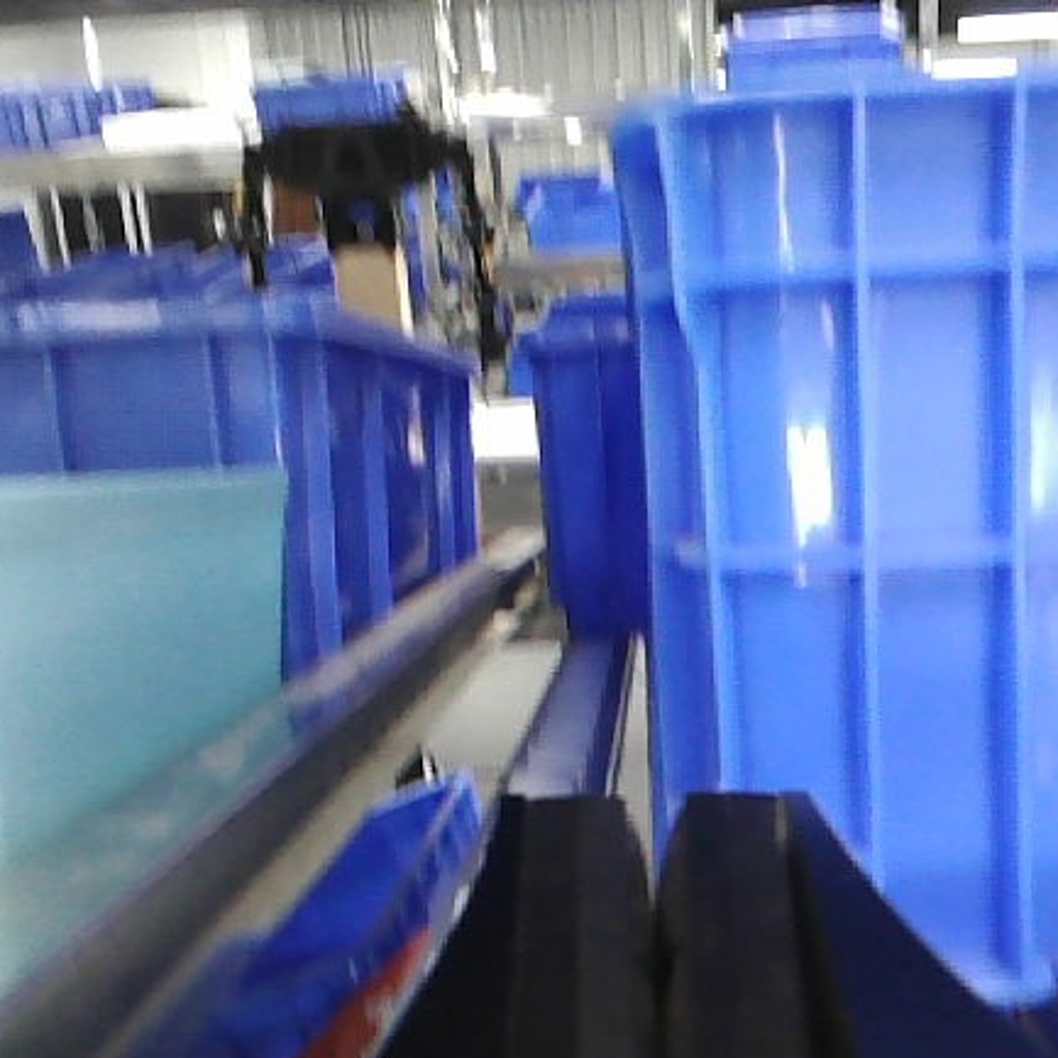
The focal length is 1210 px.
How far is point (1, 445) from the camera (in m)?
0.512
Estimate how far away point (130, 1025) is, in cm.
28.9
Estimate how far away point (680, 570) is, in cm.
25.1
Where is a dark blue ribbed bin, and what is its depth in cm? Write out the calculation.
Location: (1039, 489)
Edge pixels: (1021, 79), (1021, 998)
Apparent size = 998 - 79 = 919 px
Physical size ≈ 17.5 cm
Depth = focal length · physical size / apparent size = 1210 · 17.5 / 919 = 23.0 cm
